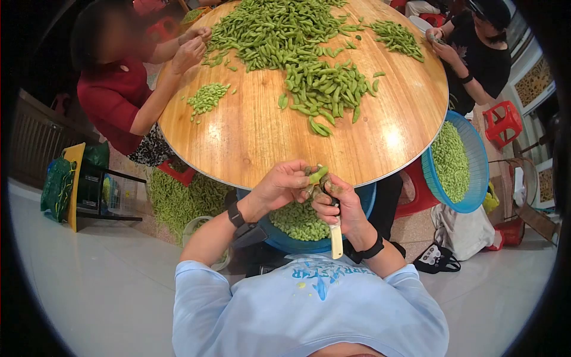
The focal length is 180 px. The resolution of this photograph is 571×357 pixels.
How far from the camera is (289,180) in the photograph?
315mm

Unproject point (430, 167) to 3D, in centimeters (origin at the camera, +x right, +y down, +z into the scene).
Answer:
(48.3, -1.5, 48.4)

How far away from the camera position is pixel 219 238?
316 millimetres

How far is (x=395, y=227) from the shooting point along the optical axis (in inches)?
39.18

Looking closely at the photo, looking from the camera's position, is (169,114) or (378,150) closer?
(378,150)

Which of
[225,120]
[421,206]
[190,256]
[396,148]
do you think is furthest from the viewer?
[421,206]

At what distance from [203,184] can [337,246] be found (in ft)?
3.260

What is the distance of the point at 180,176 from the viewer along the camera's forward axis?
4.019 feet

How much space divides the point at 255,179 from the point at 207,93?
287 millimetres

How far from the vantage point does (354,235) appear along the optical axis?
0.321 metres

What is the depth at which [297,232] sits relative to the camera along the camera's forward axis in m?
0.558

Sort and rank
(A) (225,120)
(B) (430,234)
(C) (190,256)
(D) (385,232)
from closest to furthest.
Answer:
(C) (190,256)
(A) (225,120)
(D) (385,232)
(B) (430,234)

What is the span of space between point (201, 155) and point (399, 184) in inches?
24.53

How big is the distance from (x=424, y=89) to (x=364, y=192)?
38.7cm

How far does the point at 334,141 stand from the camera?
1.310 ft

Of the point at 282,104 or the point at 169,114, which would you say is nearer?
the point at 282,104

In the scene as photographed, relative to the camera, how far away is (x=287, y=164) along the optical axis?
34.0 cm

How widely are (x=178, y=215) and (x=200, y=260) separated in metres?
1.065

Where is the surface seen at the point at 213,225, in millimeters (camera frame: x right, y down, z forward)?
(-145, 102, 324)

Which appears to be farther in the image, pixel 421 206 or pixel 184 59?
pixel 421 206

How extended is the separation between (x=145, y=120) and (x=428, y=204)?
3.735 ft

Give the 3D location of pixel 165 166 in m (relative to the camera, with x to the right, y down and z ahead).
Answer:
(-0.979, -0.048, 1.225)

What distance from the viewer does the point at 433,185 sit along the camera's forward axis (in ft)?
1.612
